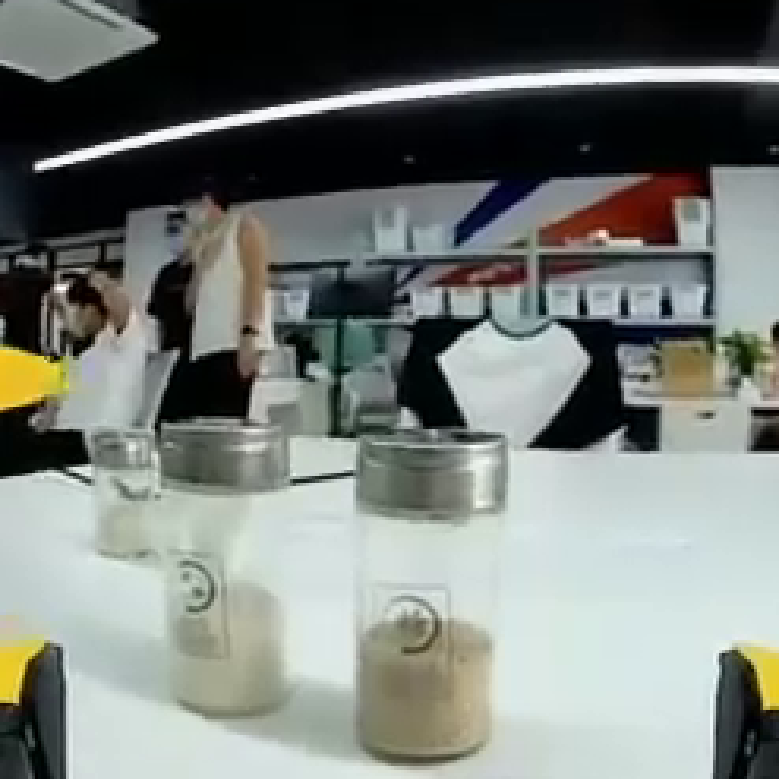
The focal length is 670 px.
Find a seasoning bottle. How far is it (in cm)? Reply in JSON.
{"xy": [430, 484], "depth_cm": 21.4}
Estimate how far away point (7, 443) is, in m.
2.258
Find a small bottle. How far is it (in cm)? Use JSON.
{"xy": [121, 452], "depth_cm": 45.1}
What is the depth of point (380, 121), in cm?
462.6
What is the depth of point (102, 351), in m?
2.393
